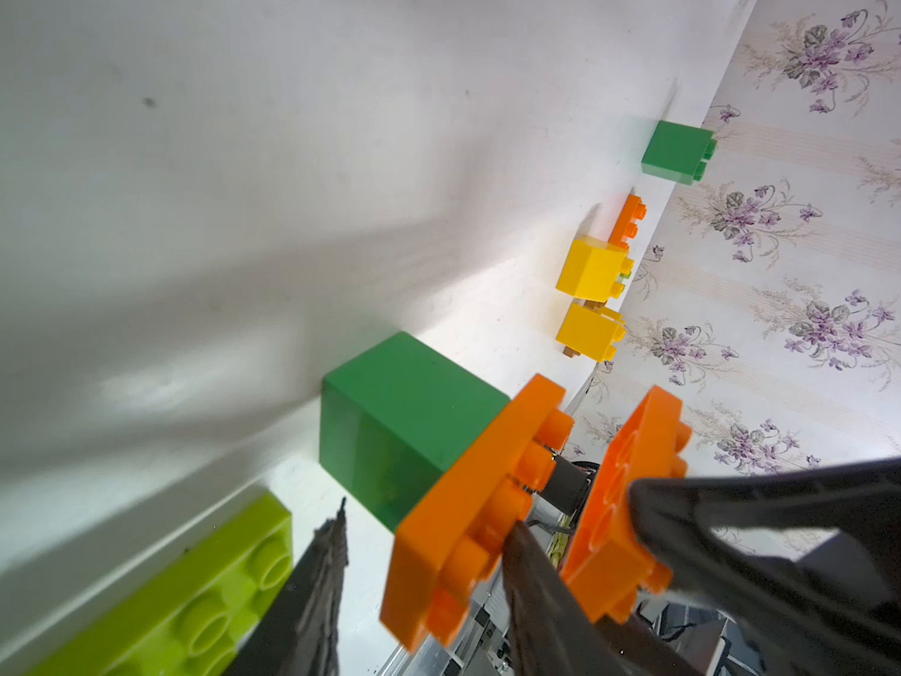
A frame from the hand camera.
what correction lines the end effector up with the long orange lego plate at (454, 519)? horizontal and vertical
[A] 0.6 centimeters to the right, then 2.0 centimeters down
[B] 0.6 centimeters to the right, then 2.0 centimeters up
[B] 0.6 centimeters to the right, then 2.0 centimeters up
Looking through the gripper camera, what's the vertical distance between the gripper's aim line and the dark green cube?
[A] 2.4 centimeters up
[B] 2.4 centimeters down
[A] 2.4 centimeters up
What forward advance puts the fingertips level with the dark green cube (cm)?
1.3 centimeters.
